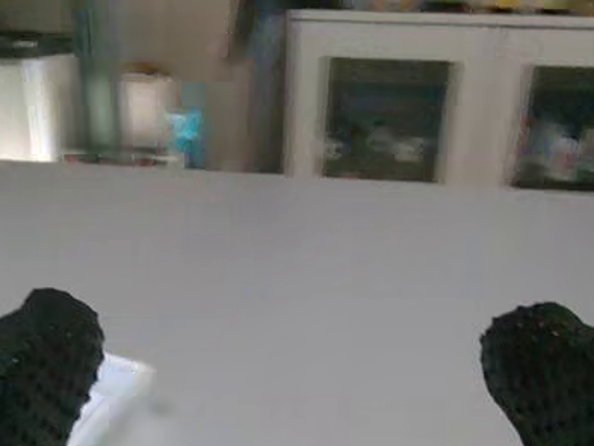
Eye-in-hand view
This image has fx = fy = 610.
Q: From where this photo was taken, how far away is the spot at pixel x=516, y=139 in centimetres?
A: Roughly 114.5cm
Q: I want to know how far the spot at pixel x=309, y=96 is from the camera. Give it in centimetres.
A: Roughly 115.3cm
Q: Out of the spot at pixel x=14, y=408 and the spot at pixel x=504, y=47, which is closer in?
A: The spot at pixel x=14, y=408
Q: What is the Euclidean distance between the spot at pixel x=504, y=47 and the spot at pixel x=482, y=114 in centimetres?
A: Roughly 11.3cm
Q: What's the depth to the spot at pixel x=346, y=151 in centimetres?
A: Roughly 118.9cm
